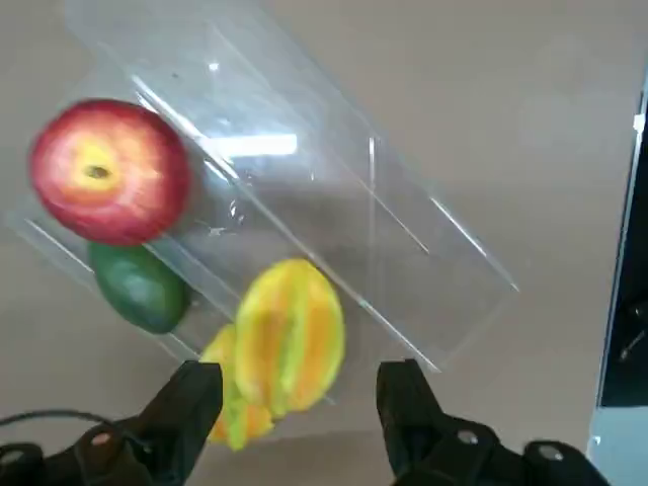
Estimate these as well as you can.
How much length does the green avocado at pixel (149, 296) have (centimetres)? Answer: Looks like 8.7 centimetres.
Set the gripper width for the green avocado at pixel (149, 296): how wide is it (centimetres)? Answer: About 4.7 centimetres across.
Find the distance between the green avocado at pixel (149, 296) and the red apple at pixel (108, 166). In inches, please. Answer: Best guess: 4.7 inches.
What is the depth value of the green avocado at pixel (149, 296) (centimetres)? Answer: Close to 28.6 centimetres.
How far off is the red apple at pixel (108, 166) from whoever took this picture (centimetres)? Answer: Looks like 19.5 centimetres.
